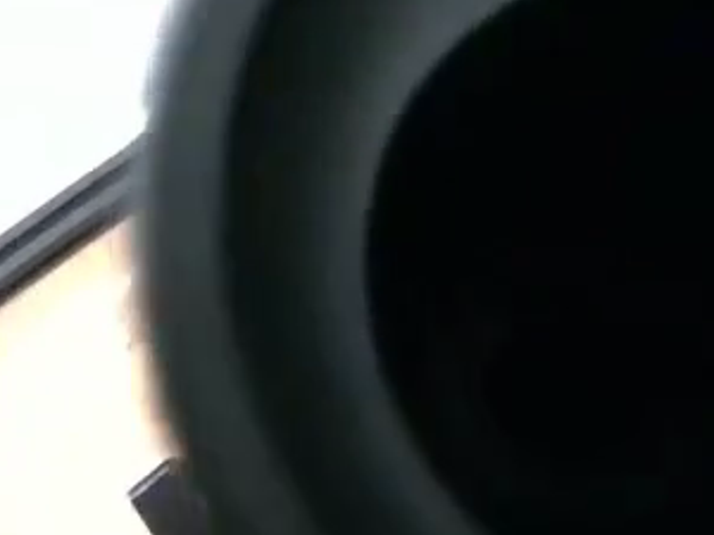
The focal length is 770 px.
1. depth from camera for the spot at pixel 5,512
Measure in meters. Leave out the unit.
0.347
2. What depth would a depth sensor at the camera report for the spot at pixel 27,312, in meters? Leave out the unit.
0.378
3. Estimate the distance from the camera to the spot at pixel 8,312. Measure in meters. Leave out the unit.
0.379
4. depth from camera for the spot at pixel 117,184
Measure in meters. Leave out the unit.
0.383
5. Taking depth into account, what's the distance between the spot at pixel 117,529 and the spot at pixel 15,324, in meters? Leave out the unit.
0.111
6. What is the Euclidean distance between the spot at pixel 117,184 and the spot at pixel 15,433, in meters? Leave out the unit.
0.125
